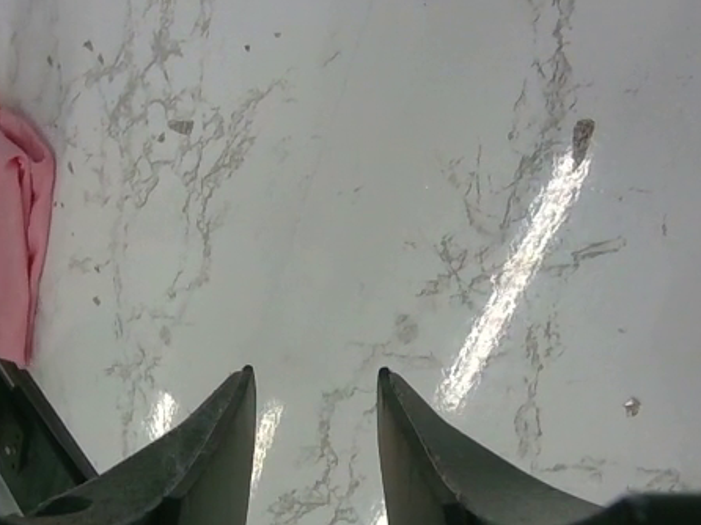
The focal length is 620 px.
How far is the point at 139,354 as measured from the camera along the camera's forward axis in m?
0.42

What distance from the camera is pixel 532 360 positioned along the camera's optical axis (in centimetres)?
23.7

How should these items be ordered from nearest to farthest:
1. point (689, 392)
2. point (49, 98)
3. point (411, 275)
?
point (689, 392)
point (411, 275)
point (49, 98)

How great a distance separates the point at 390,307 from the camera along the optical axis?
0.28m

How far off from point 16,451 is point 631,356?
0.57m

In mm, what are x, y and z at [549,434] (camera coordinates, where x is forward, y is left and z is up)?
(234, -76, -66)

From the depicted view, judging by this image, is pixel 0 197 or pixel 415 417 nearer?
pixel 415 417

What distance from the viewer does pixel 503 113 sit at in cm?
23.8

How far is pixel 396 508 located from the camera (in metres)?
0.11

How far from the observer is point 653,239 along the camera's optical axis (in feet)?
0.68

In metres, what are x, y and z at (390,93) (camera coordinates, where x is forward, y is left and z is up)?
(0.271, -0.017, 0.072)

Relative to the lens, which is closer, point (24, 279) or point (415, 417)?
point (415, 417)

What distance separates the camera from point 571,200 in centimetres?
22.4

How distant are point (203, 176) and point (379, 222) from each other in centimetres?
13.2

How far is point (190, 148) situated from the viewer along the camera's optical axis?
366 mm

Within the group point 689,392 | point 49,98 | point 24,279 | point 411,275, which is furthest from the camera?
point 24,279

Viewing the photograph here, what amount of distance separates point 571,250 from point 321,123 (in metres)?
0.13

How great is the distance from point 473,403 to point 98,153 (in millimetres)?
326

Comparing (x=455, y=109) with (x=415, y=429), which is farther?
(x=455, y=109)

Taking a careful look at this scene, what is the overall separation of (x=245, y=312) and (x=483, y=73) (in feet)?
0.59

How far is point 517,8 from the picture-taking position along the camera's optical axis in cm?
23.3

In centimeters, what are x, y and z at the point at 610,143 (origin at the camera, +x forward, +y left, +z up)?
(21.5, -8.8, 4.0)

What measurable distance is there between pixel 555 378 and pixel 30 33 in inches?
18.94
